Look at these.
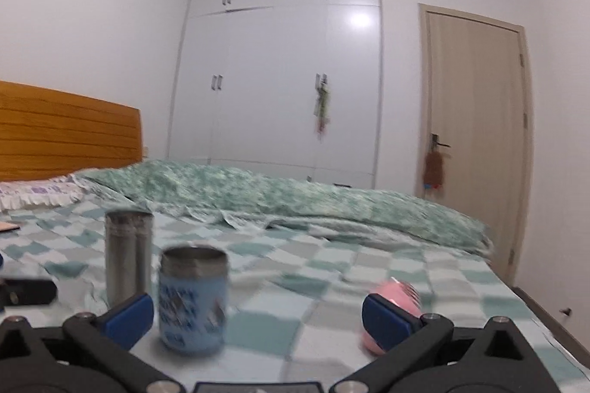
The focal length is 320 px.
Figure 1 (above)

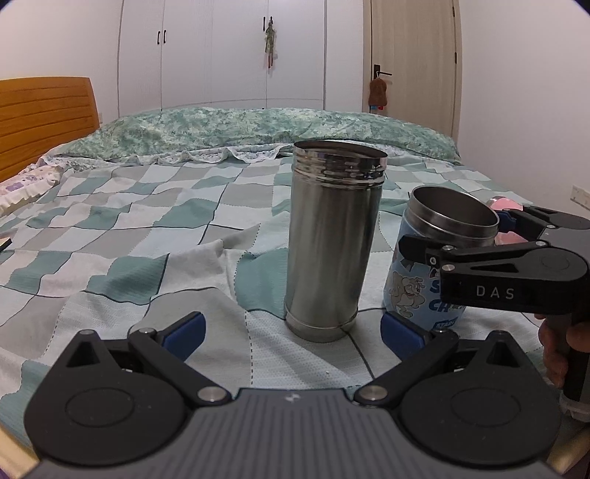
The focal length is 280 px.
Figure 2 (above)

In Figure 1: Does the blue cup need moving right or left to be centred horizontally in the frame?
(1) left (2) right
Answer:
2
